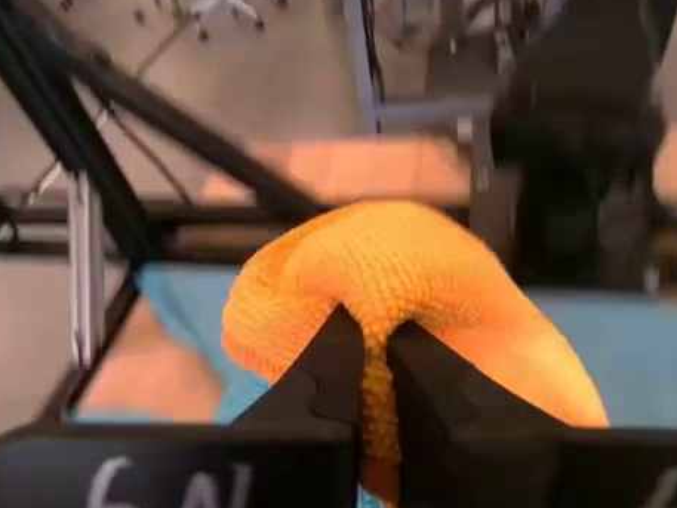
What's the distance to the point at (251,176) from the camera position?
361 millimetres.
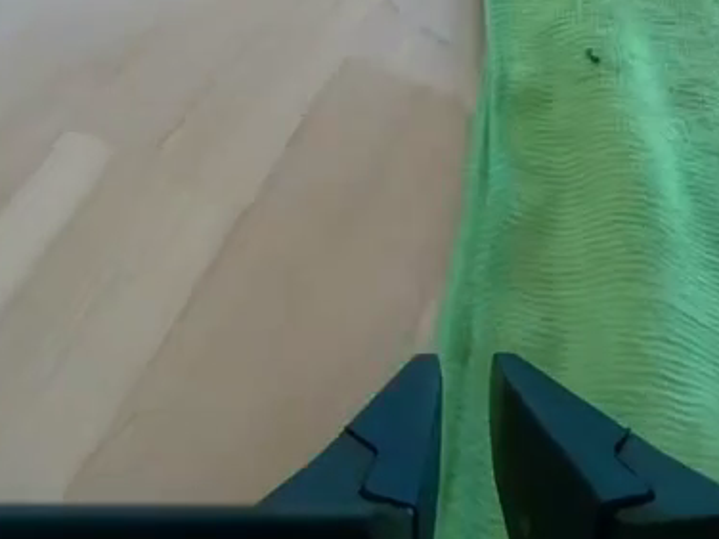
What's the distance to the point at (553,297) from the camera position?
141 millimetres.
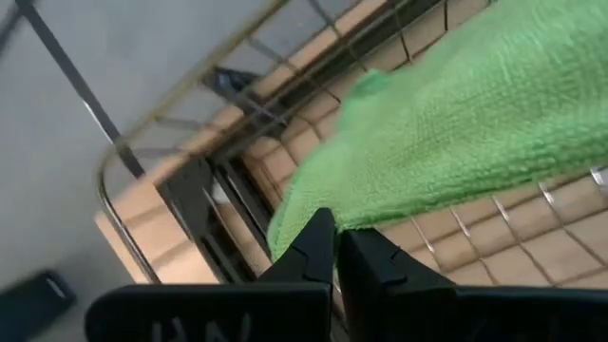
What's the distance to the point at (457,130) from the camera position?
87 millimetres.
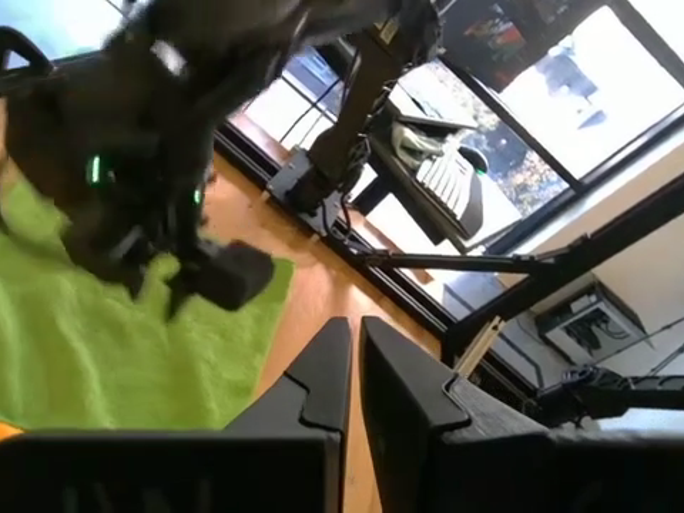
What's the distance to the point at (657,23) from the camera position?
2960 millimetres.
